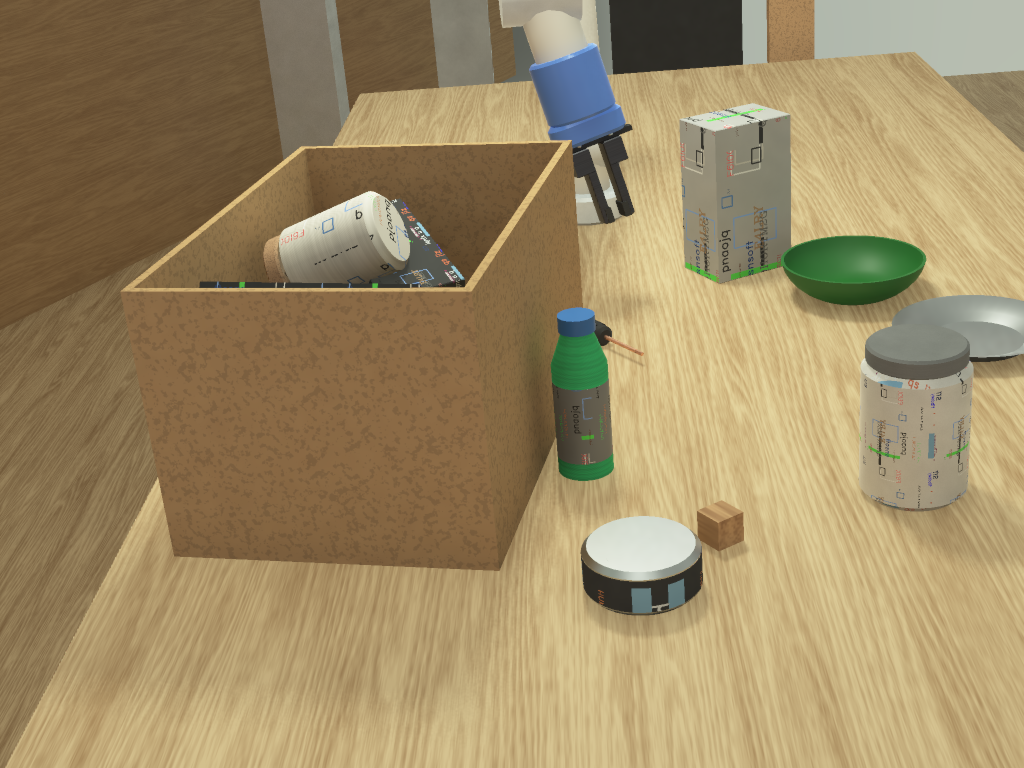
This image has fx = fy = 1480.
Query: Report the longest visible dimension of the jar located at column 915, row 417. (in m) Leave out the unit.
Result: 0.14
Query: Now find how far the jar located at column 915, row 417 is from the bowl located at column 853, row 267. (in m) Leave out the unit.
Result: 0.52
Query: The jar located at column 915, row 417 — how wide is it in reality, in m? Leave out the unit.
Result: 0.08
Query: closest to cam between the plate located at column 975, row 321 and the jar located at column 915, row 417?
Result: jar
